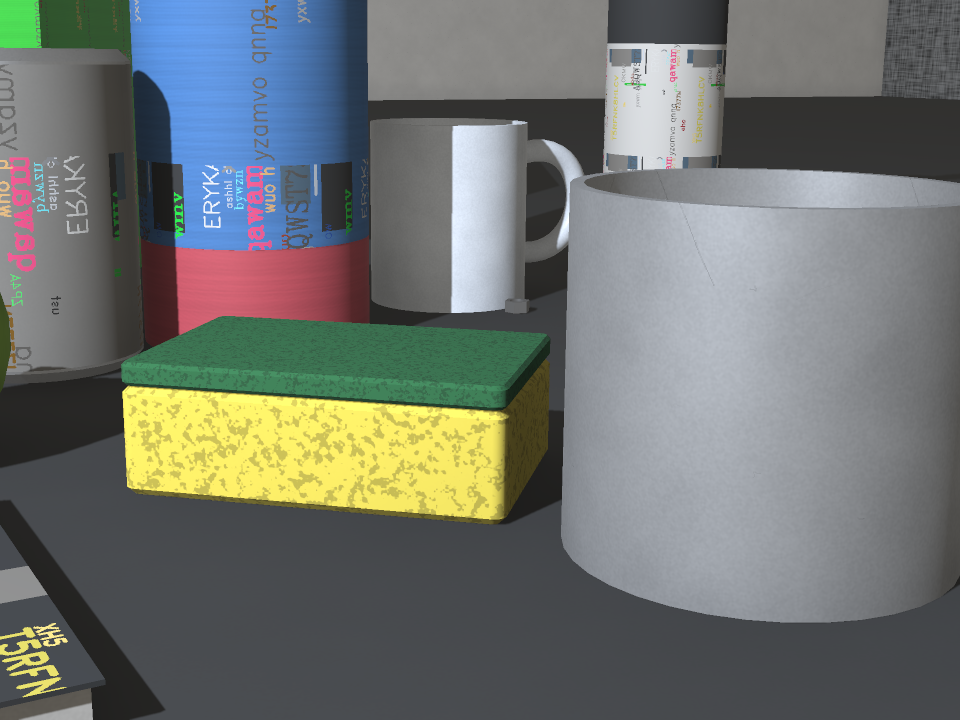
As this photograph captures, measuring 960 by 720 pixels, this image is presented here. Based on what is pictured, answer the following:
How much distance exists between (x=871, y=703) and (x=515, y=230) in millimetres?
378

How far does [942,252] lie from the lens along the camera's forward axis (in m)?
0.259

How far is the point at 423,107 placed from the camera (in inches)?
104.79

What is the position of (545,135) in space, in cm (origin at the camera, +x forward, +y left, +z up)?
(181.7, -8.9, 30.4)

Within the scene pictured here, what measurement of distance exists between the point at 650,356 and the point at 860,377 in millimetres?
41

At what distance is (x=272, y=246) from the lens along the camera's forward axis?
1.588 feet

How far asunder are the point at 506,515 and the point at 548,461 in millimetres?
53

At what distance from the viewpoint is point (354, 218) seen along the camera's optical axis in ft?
1.660

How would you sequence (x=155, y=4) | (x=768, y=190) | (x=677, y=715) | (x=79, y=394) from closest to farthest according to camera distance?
(x=677, y=715) → (x=768, y=190) → (x=79, y=394) → (x=155, y=4)

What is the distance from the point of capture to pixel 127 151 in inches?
18.21

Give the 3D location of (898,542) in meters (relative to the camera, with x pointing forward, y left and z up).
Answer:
(0.269, -0.084, -0.037)

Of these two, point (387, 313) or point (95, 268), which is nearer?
point (95, 268)

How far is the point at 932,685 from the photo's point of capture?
0.242 metres

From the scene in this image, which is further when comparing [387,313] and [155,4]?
[387,313]

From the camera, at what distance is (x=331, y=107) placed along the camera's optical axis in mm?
486

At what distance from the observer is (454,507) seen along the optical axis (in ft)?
1.054

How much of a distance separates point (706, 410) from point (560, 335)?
0.275 meters
